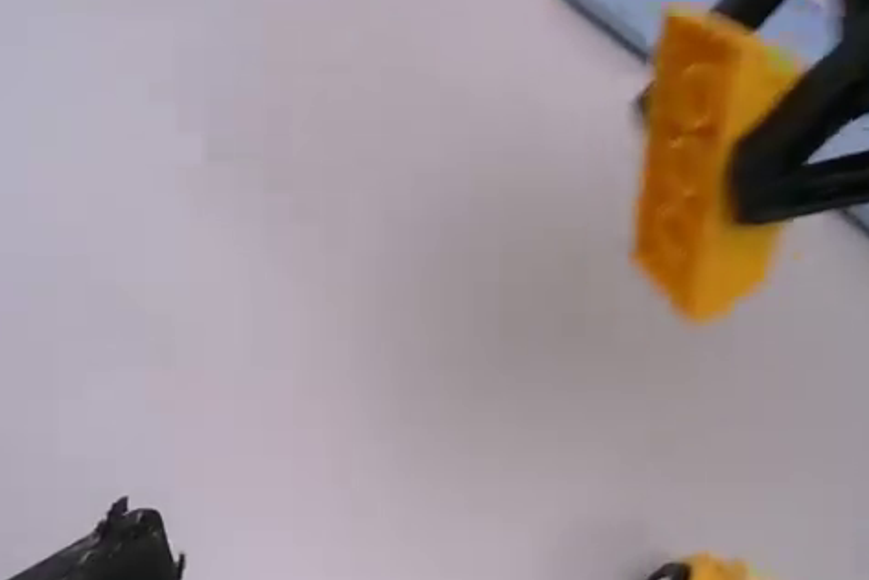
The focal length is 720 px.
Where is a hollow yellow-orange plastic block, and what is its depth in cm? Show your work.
Location: (722, 78)
Edge pixels: (695, 317), (731, 21)
Apparent size = √((731 − 695)² + (317 − 21)²) = 298 px
True size ≈ 5.8 cm
Distance from the camera = focal length × true size ÷ apparent size = 720 × 5.8 ÷ 298 = 14.0 cm
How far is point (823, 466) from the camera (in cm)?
30.2
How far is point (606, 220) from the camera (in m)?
0.339
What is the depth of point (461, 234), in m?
0.293
